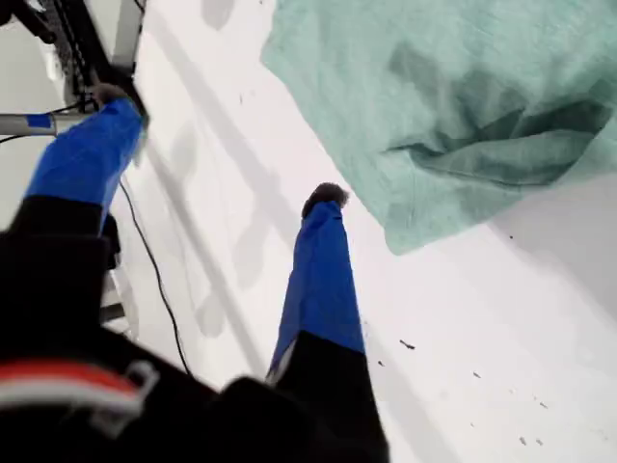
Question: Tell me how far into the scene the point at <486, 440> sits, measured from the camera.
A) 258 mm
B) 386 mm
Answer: A

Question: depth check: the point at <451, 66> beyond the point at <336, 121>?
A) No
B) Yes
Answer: A

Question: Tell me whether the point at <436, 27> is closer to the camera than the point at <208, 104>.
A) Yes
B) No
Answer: A

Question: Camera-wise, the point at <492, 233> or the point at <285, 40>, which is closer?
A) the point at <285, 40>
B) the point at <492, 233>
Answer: B

